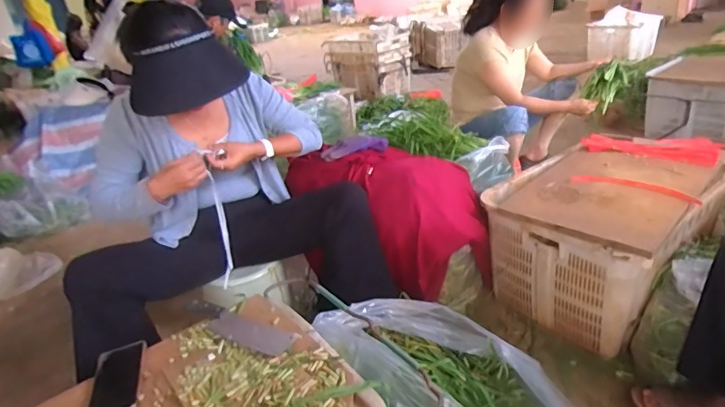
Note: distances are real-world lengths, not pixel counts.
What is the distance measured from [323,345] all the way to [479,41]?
147.9 cm

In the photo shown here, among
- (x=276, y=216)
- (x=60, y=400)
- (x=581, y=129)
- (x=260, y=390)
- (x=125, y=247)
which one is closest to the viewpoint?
(x=260, y=390)

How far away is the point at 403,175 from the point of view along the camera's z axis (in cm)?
122.4

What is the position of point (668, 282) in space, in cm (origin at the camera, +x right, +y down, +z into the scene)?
(73.6, 19.0, 105.8)

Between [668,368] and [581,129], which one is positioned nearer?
[668,368]

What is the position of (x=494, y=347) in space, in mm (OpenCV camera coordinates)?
(286, 311, 972)

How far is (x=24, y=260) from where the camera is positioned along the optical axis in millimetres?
1934

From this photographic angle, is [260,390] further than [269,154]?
No

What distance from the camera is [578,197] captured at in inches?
45.28

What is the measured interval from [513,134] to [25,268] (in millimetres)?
2030

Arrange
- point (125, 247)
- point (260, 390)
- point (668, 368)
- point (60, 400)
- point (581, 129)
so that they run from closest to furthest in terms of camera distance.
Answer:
point (260, 390)
point (60, 400)
point (668, 368)
point (125, 247)
point (581, 129)

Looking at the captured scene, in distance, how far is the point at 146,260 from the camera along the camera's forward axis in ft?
3.896

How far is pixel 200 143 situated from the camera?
119.3 cm

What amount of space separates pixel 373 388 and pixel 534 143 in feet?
5.528

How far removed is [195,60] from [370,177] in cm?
54.0

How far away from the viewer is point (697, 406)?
937mm

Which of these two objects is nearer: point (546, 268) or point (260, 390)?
point (260, 390)

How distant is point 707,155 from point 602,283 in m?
0.579

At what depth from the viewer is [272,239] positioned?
1318mm

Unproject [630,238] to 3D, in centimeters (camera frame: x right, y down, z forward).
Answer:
(57.6, 7.6, 95.1)

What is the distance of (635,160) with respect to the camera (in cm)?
129.6

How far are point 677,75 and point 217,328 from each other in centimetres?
234.6

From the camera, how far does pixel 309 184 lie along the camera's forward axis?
1355 millimetres
